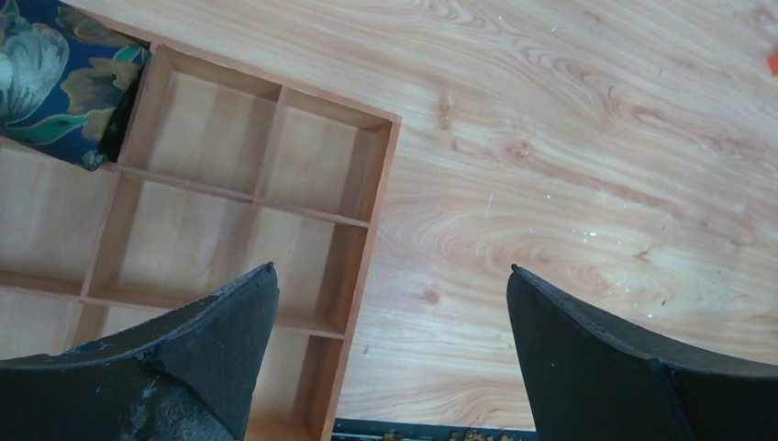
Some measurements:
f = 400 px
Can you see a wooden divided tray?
yes
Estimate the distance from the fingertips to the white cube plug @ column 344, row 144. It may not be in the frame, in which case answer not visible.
not visible
